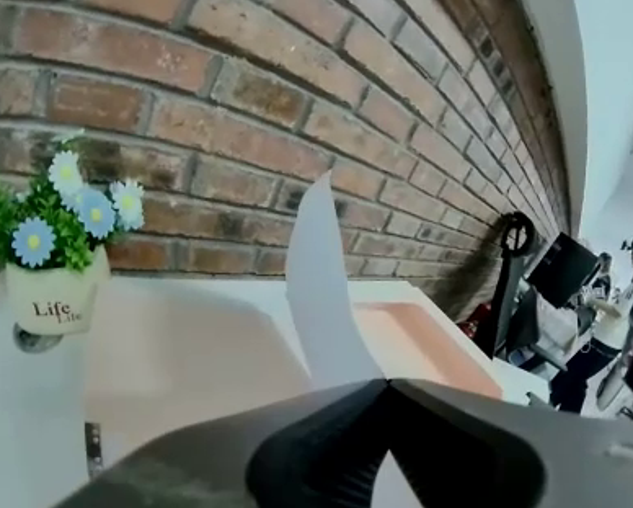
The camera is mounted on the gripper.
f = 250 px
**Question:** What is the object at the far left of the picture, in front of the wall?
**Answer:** A pot of artificial-looking daisies

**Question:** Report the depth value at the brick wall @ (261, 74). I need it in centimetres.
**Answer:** The depth of the brick wall @ (261, 74) is 25.8 centimetres.

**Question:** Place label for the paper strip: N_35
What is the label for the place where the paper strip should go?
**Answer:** The paper strip should go to the place labelled N_35.

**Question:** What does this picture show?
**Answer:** A gripper holds a strip of white paper over a white surface beside a brick wall, with a pot of flowers on the left and a person in the background on the right.

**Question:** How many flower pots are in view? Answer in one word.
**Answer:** One

